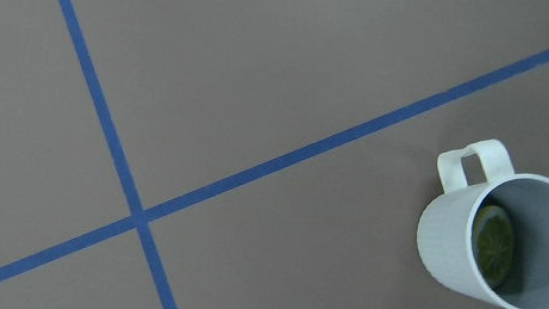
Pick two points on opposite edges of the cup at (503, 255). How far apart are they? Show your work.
Physical size ≈ 8.6 cm
Edges: (487, 301), (533, 174)
Apparent size = √((533 - 487)² + (301 - 174)²) = 135 px
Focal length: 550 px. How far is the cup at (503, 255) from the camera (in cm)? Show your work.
Distance = focal length × physical size / apparent size = 550 × 8.6 / 135 = 35.0 cm
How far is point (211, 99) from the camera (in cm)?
45.6
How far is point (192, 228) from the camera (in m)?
0.433
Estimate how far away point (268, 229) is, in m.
0.433
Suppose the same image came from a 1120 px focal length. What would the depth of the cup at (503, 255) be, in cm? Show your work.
Distance = focal length × physical size / apparent size = 1120 × 8.6 / 135 = 71.3 cm
